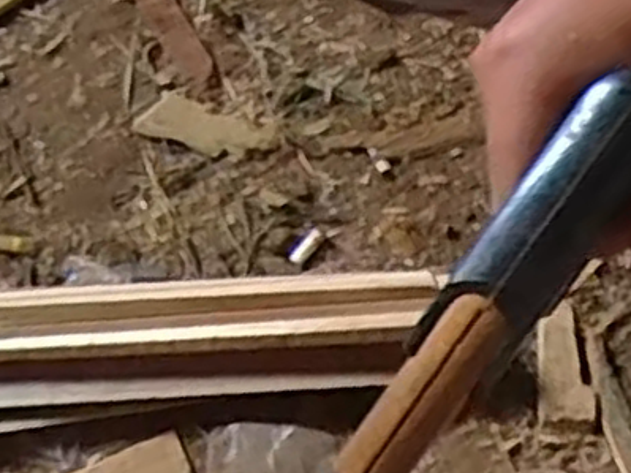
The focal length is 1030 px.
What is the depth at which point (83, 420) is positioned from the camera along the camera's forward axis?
2.179 feet

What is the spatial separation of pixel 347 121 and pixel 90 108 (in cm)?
18.9

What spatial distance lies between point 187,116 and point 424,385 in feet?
1.584

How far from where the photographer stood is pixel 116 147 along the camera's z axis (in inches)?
29.34

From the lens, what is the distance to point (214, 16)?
0.781m

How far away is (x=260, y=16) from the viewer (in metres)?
0.788

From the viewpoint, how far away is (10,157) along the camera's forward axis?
0.740 m

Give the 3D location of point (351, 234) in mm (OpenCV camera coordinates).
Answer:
(25, -2, 719)

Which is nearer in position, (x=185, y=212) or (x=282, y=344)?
(x=282, y=344)

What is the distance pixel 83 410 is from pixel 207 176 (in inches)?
7.25

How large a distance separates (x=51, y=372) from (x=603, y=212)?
1.482 ft

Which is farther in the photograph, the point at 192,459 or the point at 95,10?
the point at 95,10

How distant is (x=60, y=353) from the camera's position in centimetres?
66.0

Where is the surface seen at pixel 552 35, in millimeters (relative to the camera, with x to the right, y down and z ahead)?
(69, -59, 302)

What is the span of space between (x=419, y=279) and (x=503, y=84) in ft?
1.270

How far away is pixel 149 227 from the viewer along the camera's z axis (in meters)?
0.720

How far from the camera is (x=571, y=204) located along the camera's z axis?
29.4 cm

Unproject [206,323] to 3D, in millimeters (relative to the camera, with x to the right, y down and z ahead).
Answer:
(-70, 55, 663)

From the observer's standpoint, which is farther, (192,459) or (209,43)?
(209,43)

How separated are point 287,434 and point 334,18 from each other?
0.323m

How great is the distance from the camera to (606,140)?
291 millimetres
